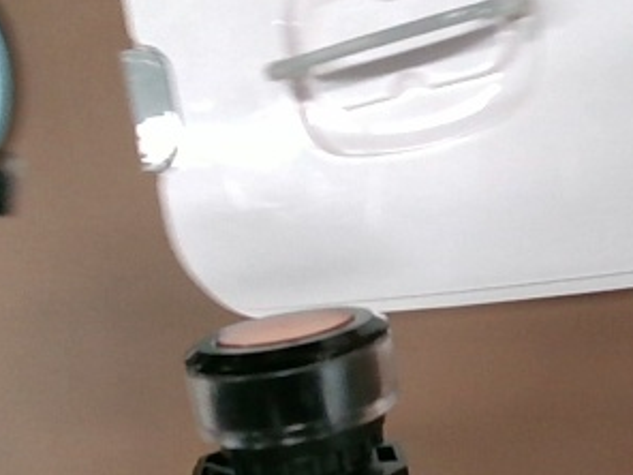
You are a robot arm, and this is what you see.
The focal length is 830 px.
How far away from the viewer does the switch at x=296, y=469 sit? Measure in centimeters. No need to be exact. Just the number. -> 13
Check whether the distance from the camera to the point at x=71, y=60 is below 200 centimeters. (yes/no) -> yes
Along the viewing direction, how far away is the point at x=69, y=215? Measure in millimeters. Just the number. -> 742
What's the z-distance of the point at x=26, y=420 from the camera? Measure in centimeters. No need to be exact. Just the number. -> 82
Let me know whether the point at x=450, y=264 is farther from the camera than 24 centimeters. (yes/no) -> yes
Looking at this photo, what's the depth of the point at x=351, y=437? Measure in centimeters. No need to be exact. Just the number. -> 13
